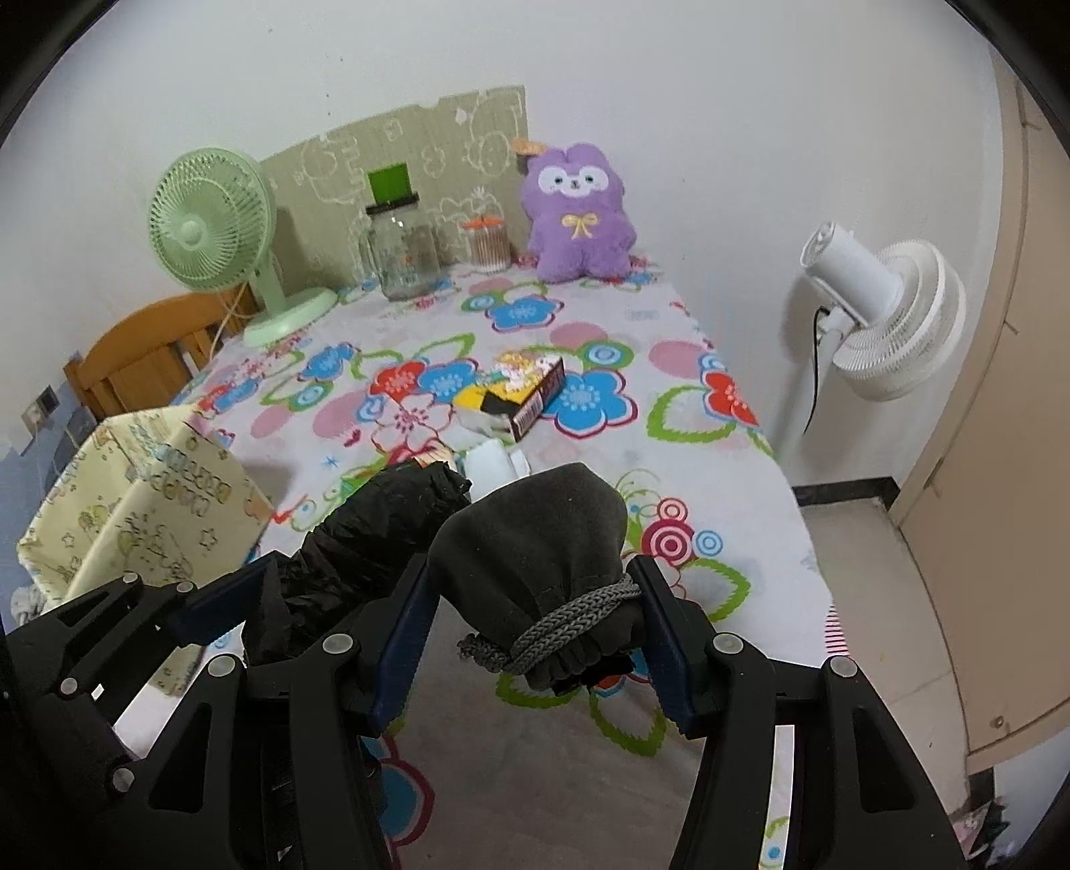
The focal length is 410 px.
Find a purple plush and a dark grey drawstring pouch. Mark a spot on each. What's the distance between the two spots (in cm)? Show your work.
Purple plush: at (570, 195), depth ~ 43.8 cm
Dark grey drawstring pouch: at (525, 563), depth ~ 9.8 cm
Gap across the image ~ 35.8 cm
Depth gap = 43.8 - 9.8 = 34.0 cm
Straight-line distance = sqrt(gap across the image**2 + depth gap**2) = sqrt(35.8**2 + 34.0**2) = 49.4 cm
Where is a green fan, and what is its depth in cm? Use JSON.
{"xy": [217, 221], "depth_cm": 33.4}
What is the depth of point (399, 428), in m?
0.30
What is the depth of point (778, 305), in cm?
62.1
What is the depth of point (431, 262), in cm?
50.0
